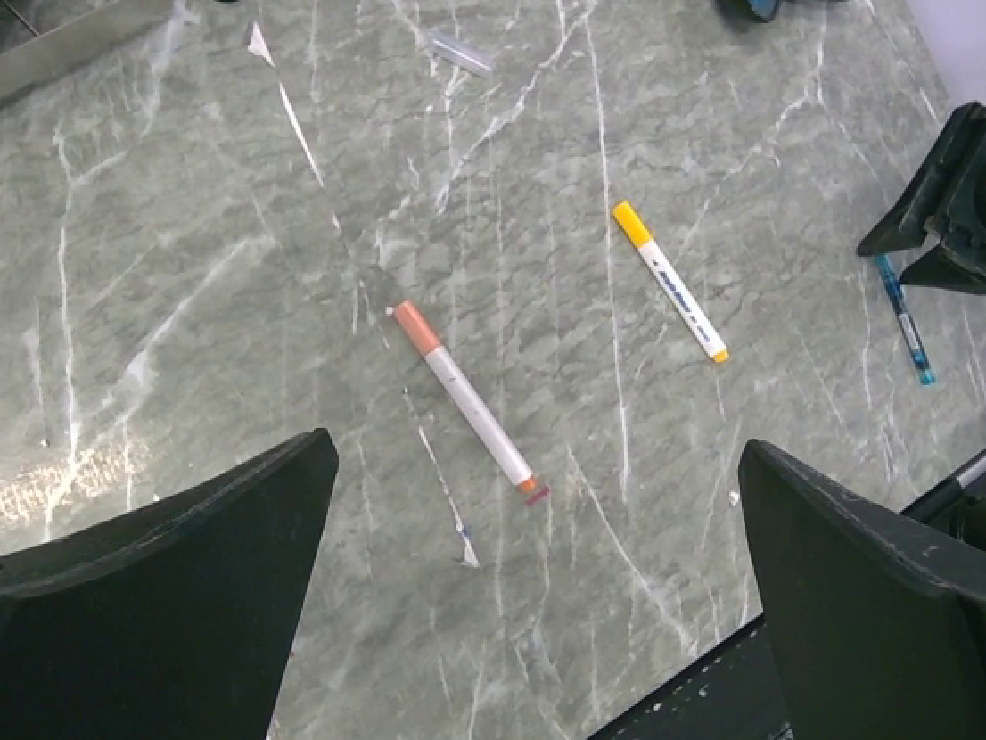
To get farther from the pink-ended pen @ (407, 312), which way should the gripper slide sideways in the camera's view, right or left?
right
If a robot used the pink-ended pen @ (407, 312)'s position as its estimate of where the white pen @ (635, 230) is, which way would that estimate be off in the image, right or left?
left
